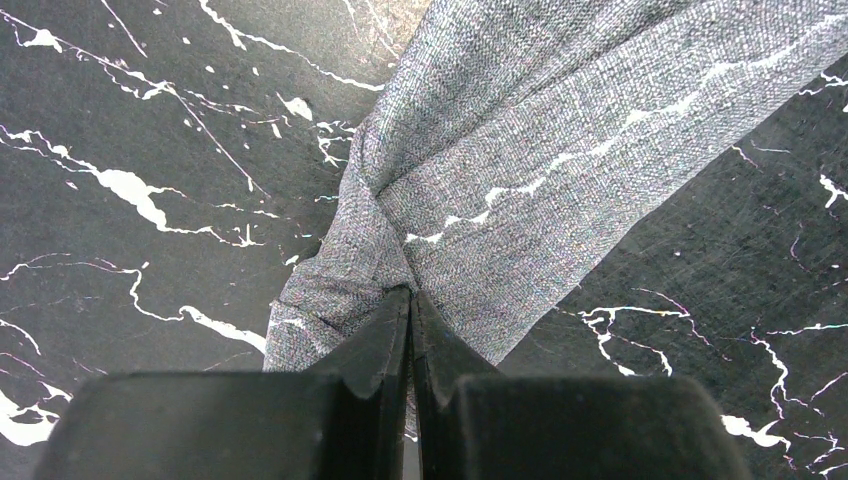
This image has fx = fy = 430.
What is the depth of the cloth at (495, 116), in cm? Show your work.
Actual span ≈ 9.0 cm
Edge pixels: (418, 29), (612, 247)
Span in the image = √((612 − 418)² + (247 − 29)²) = 292 px
Distance from the camera = focal length × actual span ÷ span in the image = 430 × 9.0 ÷ 292 = 13.3 cm
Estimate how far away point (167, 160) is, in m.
0.15
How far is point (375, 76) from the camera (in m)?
0.14
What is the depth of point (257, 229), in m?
0.16
